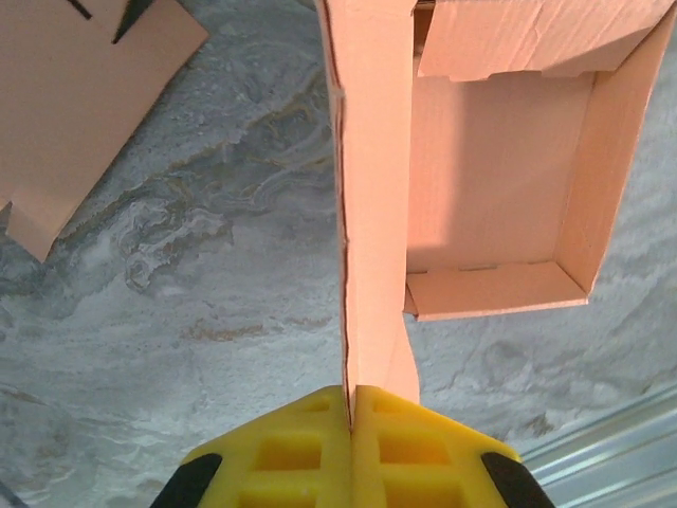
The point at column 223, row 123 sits 272 mm from the camera.
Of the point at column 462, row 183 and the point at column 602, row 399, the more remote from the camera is the point at column 602, row 399.
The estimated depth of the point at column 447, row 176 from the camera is 232 mm.
